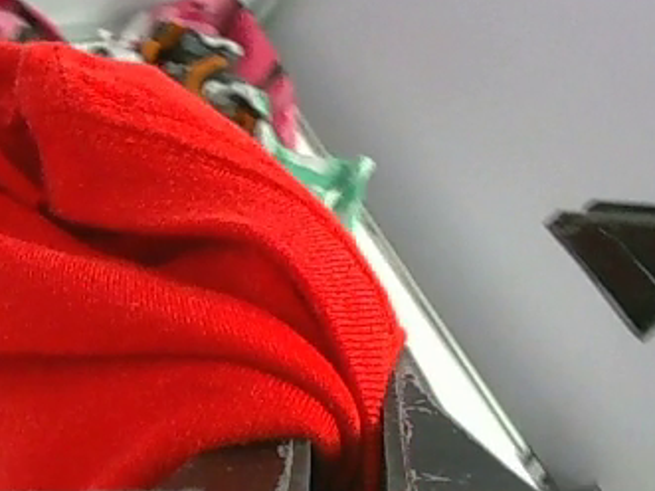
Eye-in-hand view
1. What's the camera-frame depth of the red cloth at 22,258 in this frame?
108 mm
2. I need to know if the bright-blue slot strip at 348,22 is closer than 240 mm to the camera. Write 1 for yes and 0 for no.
There isn't a bright-blue slot strip in this view.
